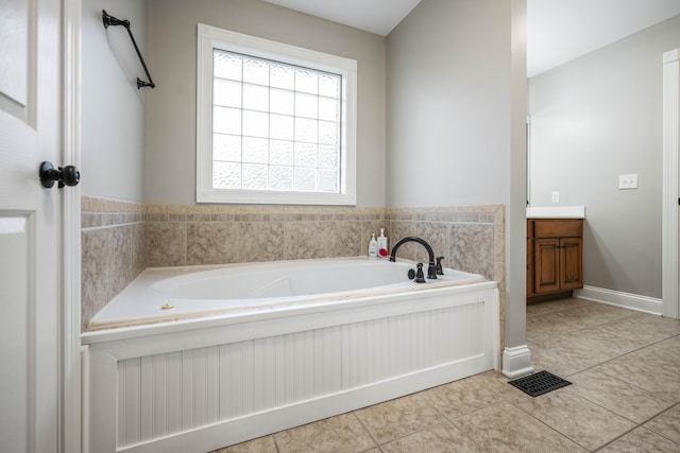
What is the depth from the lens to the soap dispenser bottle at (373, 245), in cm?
249.4
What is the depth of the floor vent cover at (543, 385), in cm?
147.6
